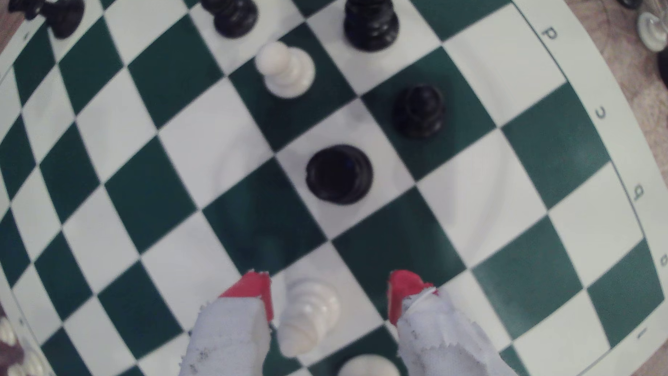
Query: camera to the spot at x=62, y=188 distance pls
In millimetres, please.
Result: 173 mm
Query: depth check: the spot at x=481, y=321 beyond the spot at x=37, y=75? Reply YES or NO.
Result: NO
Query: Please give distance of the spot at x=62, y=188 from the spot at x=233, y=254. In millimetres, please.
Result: 95 mm
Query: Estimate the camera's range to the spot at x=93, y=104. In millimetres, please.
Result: 170 mm
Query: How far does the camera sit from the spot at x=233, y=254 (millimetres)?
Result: 161 mm
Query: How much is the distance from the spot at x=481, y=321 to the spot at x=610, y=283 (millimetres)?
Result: 57 mm
